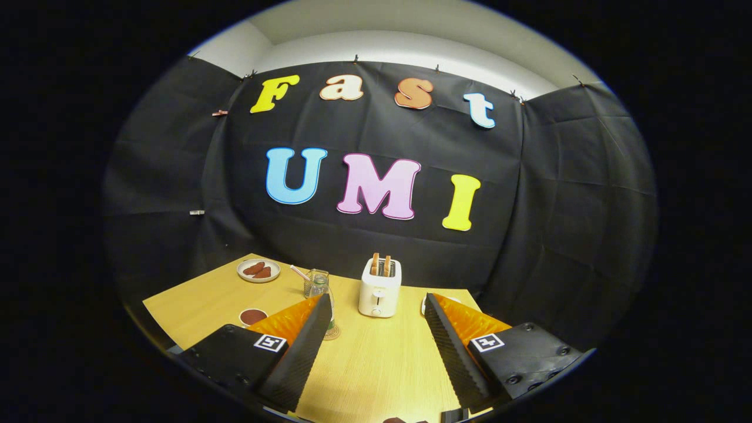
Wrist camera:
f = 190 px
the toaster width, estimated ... 11.4 centimeters
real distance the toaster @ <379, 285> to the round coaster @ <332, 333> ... 22.3 centimeters
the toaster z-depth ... 53.3 centimeters
